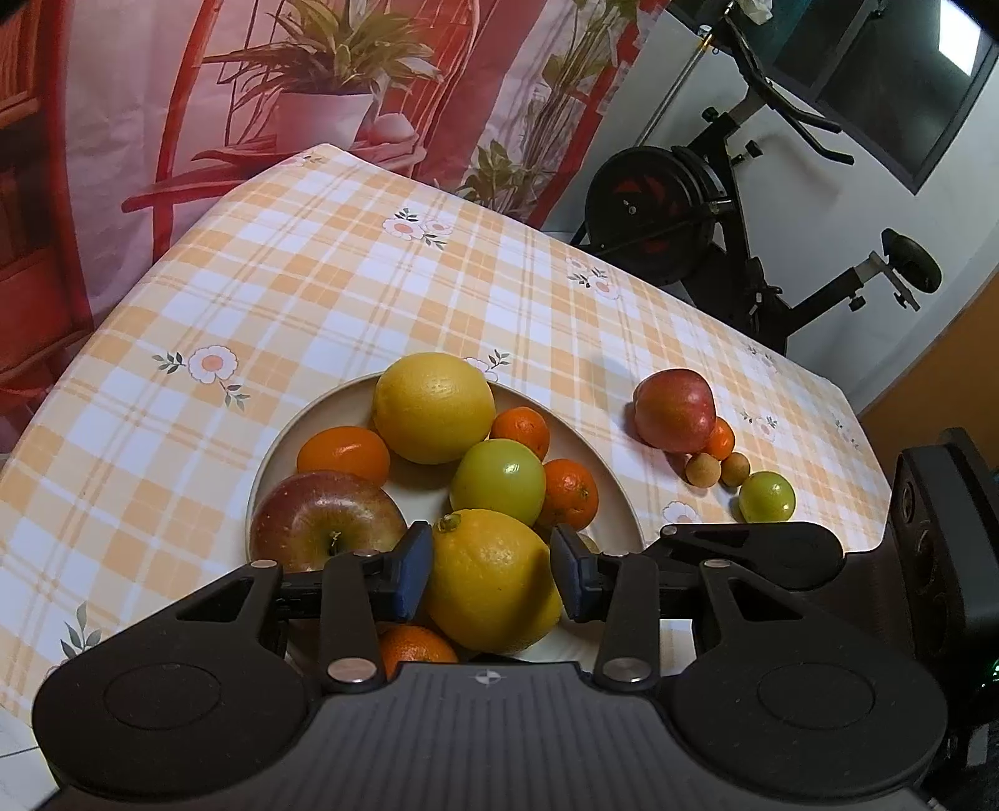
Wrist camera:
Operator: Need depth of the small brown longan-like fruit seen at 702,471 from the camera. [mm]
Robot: approximately 312 millimetres
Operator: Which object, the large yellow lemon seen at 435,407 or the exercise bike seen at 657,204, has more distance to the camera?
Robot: the exercise bike
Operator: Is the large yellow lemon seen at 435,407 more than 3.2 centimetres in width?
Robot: yes
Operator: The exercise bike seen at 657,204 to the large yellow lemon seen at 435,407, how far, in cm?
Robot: approximately 137.0 centimetres
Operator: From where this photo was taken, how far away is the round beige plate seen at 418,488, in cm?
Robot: approximately 23.2 centimetres
